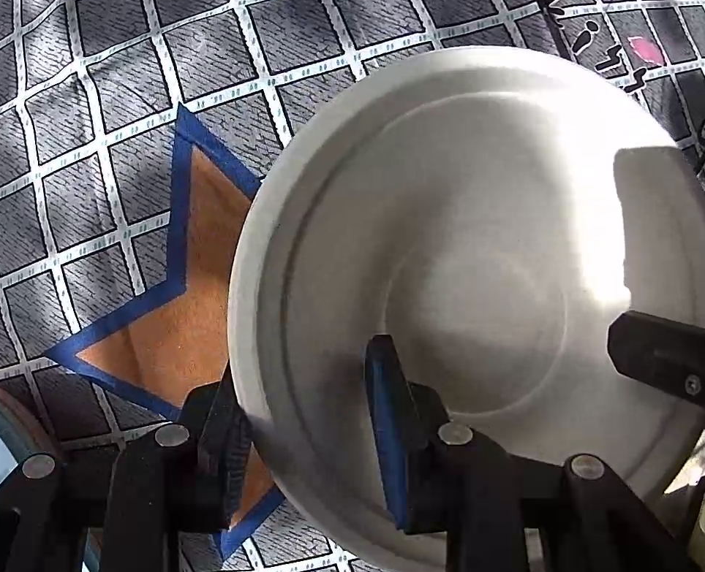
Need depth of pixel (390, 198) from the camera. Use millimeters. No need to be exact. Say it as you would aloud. one hundred twenty-seven millimetres
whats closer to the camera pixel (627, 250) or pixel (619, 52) pixel (627, 250)
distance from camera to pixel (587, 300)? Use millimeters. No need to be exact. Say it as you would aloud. one hundred forty-three millimetres
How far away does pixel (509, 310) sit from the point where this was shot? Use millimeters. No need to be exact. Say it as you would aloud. one hundred forty-eight millimetres
